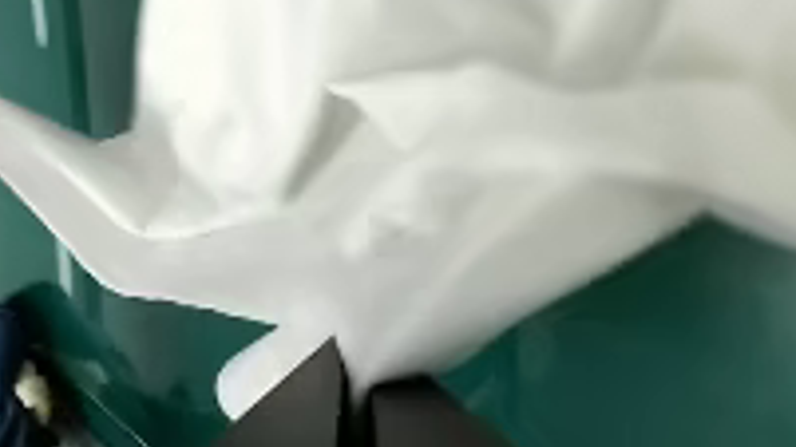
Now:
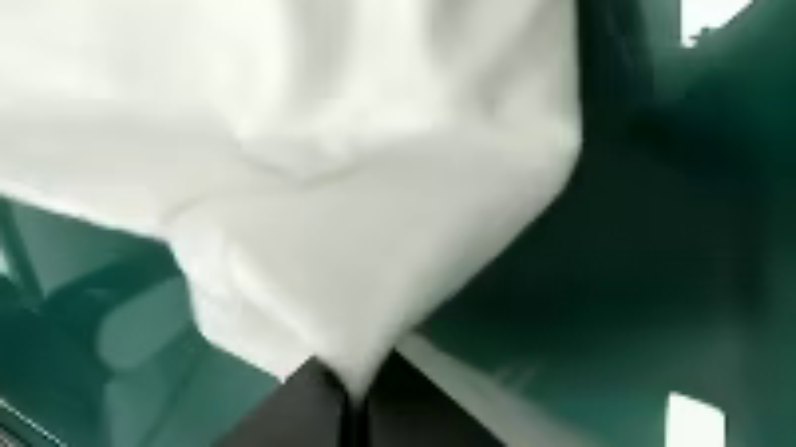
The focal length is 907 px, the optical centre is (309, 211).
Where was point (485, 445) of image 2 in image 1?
on the gripper
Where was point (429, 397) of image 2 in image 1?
on the gripper
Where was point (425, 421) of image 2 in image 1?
on the gripper
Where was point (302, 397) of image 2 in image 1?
on the gripper
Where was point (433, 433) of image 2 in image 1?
on the gripper
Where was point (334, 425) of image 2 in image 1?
on the gripper
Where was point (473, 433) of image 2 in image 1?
on the gripper
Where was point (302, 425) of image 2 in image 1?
on the gripper
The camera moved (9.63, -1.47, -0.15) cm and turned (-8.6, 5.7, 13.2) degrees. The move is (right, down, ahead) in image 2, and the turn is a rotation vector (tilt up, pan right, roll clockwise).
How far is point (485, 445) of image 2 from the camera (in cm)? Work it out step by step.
Same point in image 1: it moves with the camera, so can't triangulate
Depth ≈ 11.8 cm
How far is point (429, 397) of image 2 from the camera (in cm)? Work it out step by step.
Same point in image 1: it moves with the camera, so can't triangulate
Depth ≈ 13.4 cm
